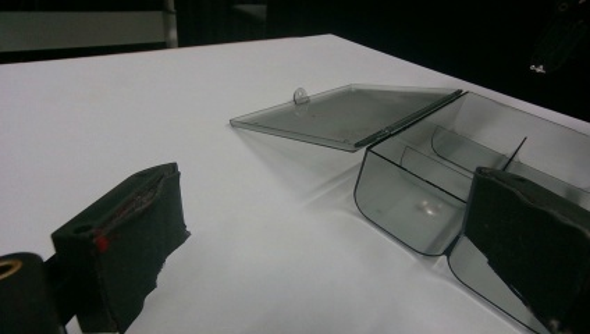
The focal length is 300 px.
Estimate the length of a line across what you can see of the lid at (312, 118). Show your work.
Real span ≈ 15.2 cm
Opposite edges: (237, 118), (422, 118)
Apparent span = 422 − 237 = 185 px
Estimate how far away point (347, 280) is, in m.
0.15
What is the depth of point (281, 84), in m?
0.35
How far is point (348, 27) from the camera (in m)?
0.95
